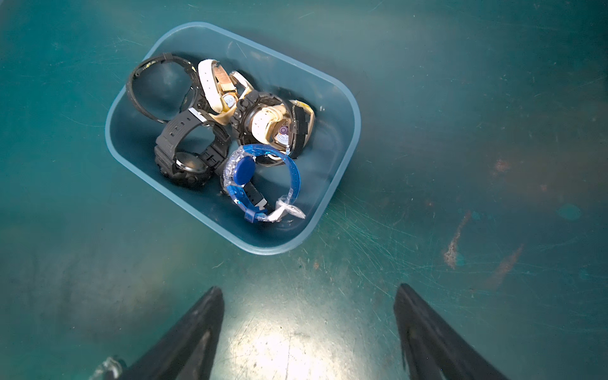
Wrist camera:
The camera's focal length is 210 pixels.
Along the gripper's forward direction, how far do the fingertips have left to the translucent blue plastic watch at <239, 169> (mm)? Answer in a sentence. The forward distance from the fingertips along the tool axis to the translucent blue plastic watch at <239, 169> is 133 millimetres.
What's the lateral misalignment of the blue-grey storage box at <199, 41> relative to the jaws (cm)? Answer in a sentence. The TCP must translate sideways to align with the blue-grey storage box at <199, 41>, by 13.1 centimetres to the left.
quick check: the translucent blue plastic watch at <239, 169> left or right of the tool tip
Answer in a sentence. The lateral correction needed for the translucent blue plastic watch at <239, 169> is to the left.
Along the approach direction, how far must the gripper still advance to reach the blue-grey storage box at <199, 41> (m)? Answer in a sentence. Depth-wise, along the approach, the blue-grey storage box at <199, 41> lies in front of the fingers by 0.237 metres.
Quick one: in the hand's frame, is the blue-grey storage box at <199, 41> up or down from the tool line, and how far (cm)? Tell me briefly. It's 11.6 centimetres up in the gripper's frame.
